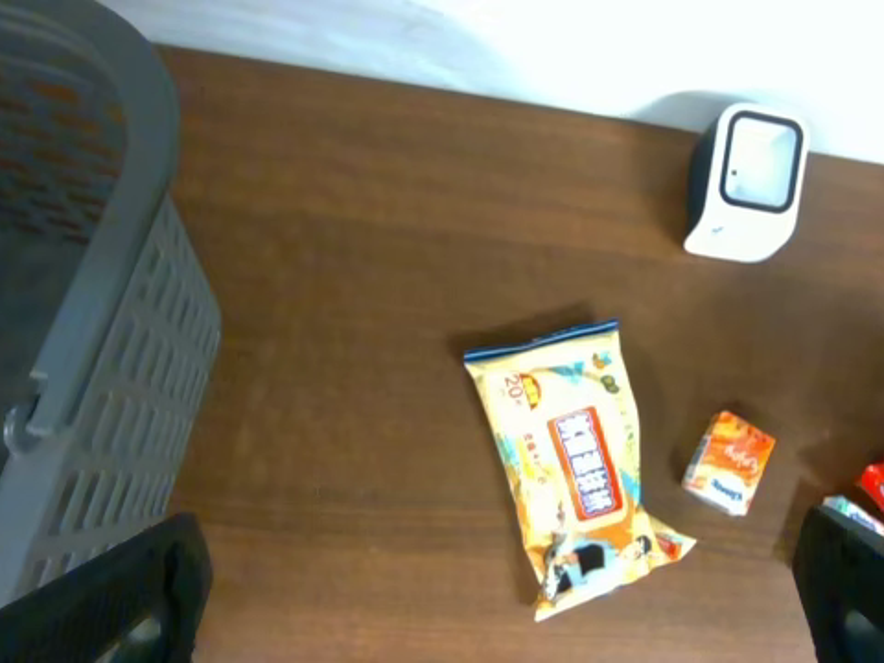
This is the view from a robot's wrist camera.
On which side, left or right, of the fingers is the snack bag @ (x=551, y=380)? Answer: right
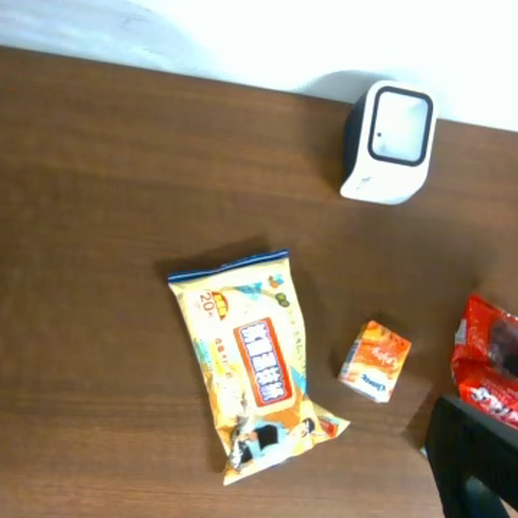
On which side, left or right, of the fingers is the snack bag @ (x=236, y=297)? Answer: right
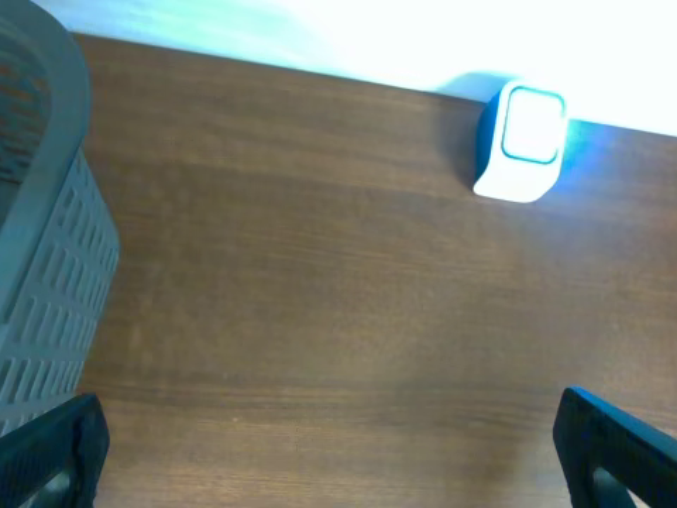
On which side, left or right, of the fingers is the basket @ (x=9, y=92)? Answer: left
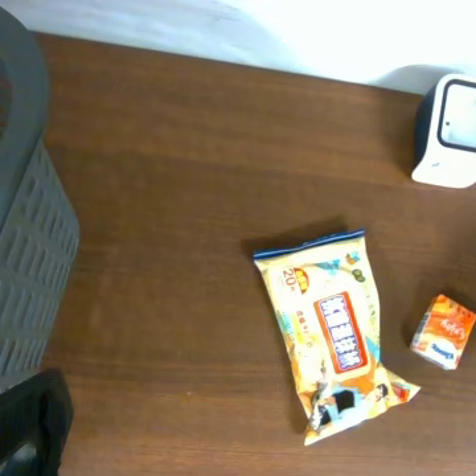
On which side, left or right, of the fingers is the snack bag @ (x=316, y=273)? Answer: right
